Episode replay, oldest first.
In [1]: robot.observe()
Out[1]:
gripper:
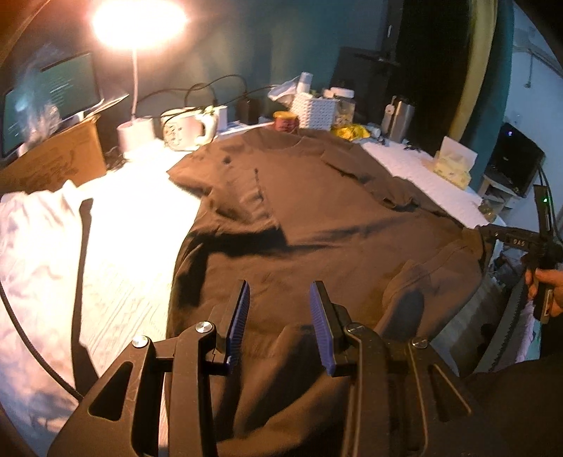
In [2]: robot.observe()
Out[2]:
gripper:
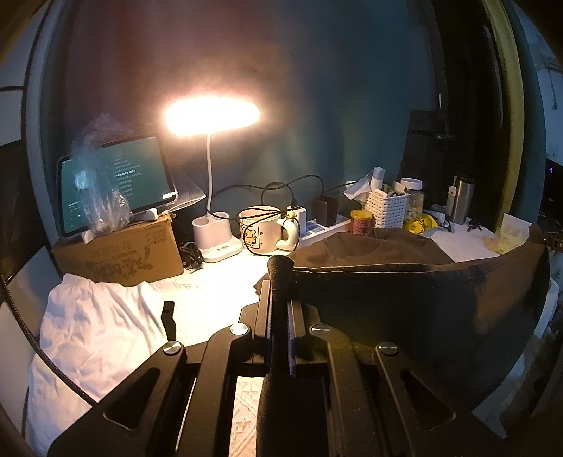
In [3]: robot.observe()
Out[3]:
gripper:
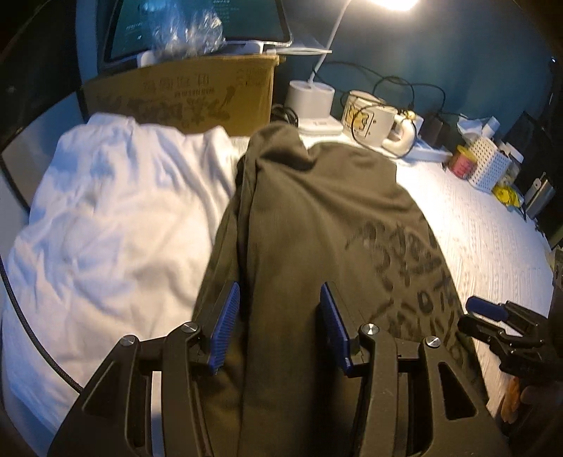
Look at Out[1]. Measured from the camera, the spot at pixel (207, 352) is 67 mm away.
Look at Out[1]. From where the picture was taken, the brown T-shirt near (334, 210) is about 310 mm away.
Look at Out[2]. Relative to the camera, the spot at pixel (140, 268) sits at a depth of 347 mm.
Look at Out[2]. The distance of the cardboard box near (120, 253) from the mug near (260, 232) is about 291 mm.
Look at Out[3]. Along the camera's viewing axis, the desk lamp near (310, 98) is 319 mm out.
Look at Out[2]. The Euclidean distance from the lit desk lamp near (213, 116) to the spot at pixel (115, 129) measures 249 mm.
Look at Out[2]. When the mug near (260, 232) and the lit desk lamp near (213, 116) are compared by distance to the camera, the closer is the lit desk lamp.
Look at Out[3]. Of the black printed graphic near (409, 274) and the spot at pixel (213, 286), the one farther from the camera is the black printed graphic near (409, 274).
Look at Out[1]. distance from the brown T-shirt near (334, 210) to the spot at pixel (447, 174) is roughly 446 mm
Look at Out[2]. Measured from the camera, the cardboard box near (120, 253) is 311 mm away.
